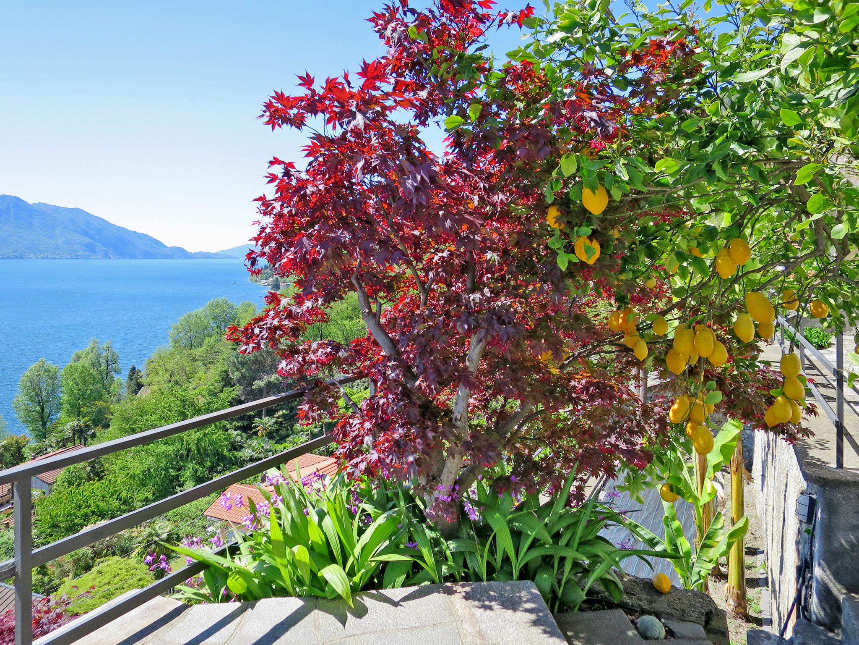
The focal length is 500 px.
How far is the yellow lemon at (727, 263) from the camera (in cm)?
151.1
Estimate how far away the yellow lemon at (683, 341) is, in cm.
157.2
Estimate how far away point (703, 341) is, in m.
1.536
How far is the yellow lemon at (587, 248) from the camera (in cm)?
164.1
